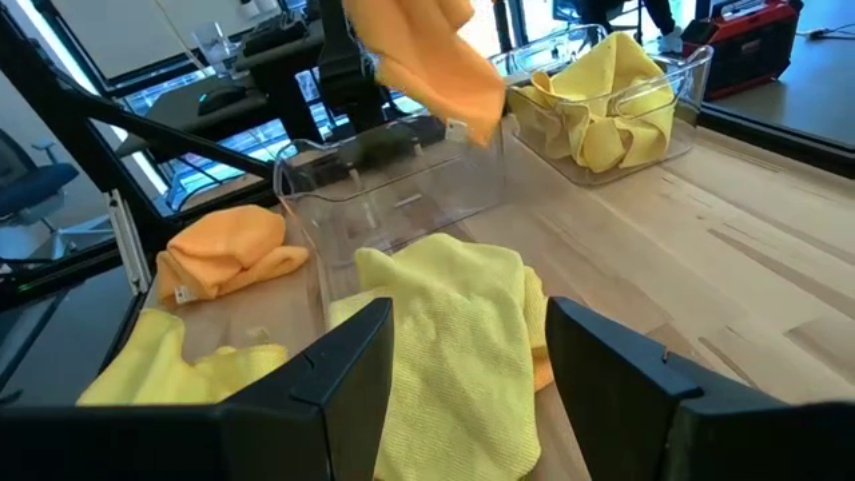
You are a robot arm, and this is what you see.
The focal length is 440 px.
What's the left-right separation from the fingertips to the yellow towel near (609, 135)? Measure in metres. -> Right: 0.175 metres
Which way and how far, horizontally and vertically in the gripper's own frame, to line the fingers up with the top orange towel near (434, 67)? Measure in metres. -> Left: 0.014 metres, up: 0.067 metres
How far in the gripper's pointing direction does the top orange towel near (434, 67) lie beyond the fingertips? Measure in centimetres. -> Approx. 37.9 centimetres
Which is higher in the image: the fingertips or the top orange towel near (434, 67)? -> The top orange towel near (434, 67)
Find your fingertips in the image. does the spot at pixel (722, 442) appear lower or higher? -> Lower
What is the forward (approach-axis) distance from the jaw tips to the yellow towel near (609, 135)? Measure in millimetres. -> Approx. 382 millimetres
